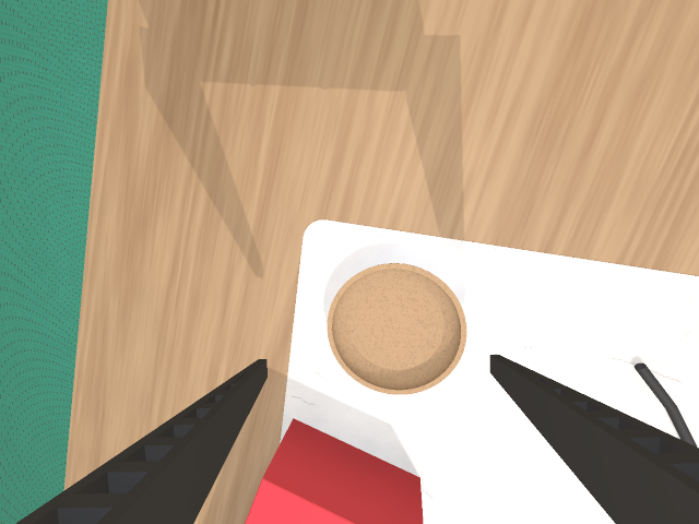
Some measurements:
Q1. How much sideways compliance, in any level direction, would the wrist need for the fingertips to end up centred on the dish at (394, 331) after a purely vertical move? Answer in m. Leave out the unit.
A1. 0.01

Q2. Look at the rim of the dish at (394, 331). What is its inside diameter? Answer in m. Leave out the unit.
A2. 0.07

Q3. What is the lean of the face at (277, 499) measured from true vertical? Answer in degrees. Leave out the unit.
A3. 90

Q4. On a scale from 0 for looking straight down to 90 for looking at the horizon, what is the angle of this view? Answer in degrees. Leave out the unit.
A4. 13

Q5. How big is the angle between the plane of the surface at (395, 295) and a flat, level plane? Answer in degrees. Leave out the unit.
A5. 0

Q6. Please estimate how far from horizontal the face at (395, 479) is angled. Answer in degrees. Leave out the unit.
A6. 90

